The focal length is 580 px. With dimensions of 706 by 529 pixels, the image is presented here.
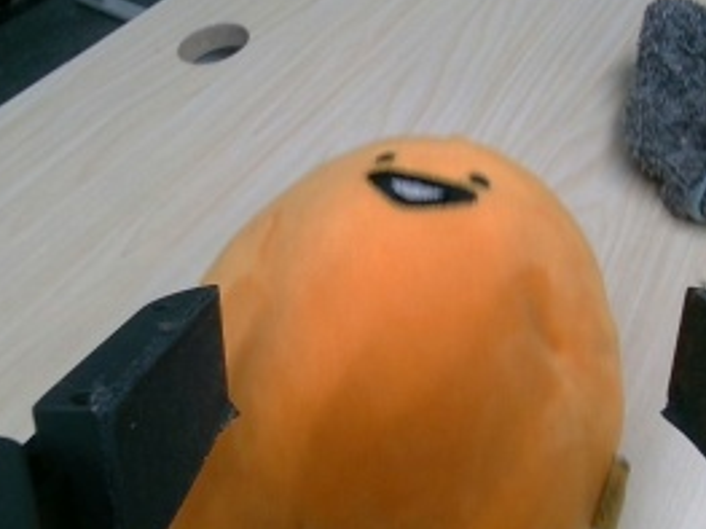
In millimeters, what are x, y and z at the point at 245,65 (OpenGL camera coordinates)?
(-68, 128, -384)

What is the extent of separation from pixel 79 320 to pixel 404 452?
22.4cm

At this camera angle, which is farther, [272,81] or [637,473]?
[272,81]

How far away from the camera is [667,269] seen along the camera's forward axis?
9.31 inches

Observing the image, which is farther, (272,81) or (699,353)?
(272,81)

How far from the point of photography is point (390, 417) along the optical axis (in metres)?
0.10

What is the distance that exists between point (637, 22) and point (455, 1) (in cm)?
11.8

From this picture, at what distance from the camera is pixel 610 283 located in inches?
9.36

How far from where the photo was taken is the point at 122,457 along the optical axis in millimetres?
65

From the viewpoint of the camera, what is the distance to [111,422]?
64mm

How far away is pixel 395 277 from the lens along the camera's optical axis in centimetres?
9.9

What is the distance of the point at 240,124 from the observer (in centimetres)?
34.6

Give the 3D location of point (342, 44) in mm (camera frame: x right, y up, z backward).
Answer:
(-6, 142, -381)

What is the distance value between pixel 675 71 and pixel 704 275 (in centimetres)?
11.2

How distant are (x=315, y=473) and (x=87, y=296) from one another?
0.728 ft

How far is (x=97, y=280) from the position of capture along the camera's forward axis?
28.9 cm

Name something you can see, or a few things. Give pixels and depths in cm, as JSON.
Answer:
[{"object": "plush toy", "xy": [420, 388], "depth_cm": 9.6}]

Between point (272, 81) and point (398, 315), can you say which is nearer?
point (398, 315)
